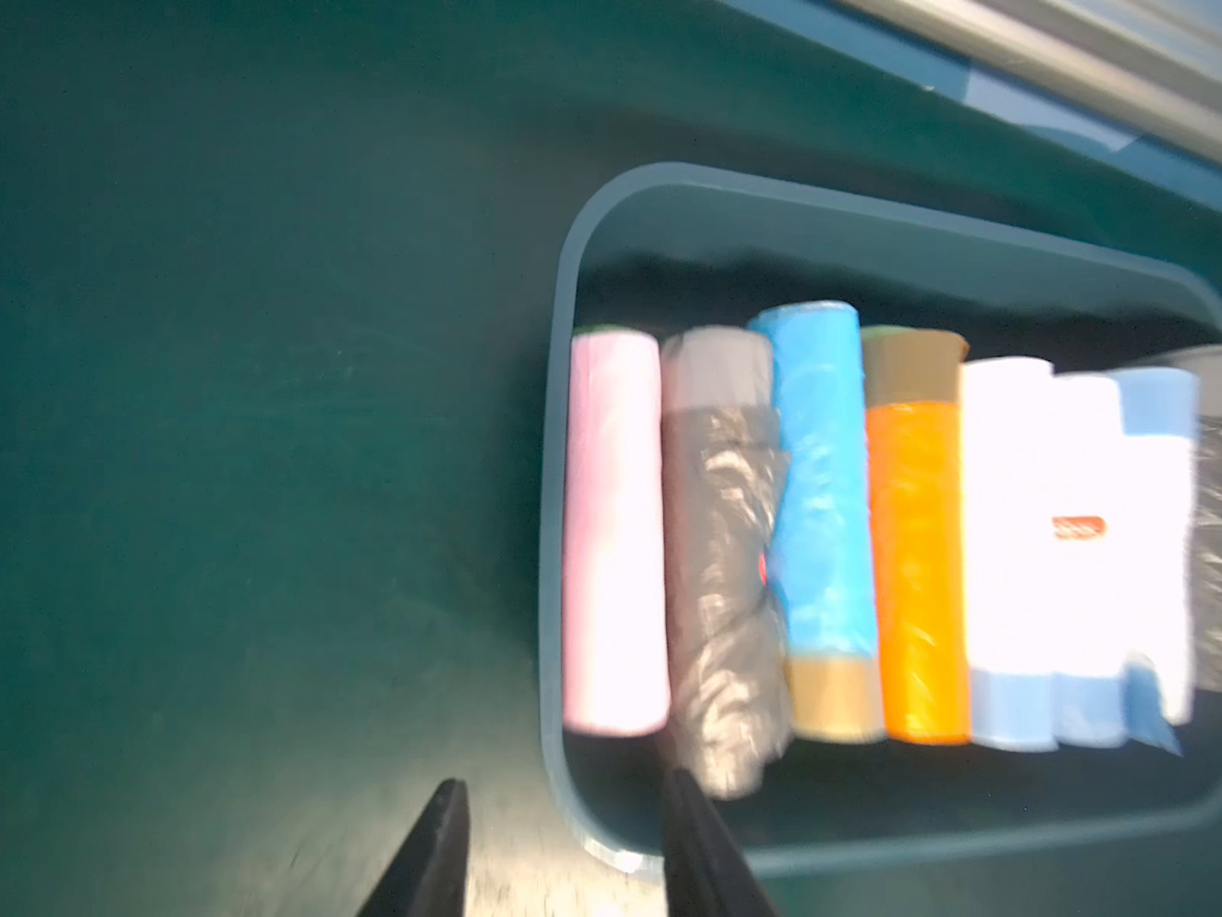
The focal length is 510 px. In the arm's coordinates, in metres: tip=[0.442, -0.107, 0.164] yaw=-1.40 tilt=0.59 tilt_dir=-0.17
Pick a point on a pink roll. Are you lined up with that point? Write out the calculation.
Pink roll: pixel (616, 670)
Going straight down, the gripper lands at: (488, 637)
Error right in the image ≈ 0.036 m
Error up in the image ≈ 0.002 m
Image right, in the arm's axes = (cos(yaw), sin(yaw)) = (cos(-1.40), sin(-1.40)) = (0.170, -0.985)
Image up, in the arm's axes = (-sin(yaw), cos(yaw)) = (0.985, 0.170)
Move = error right * image right + error up * image up = 0.036 * (0.170, -0.985) + 0.002 * (0.985, 0.170) = (0.008, -0.035) m
New position = tip + move = (0.442, -0.107) + (0.008, -0.035) = (0.450, -0.142) m
Length of the move = sqrt(0.008^2 + (-0.035)^2) = 0.036 m
Lined up (within 0.02 m)? 0.036 >= 0.02, so no
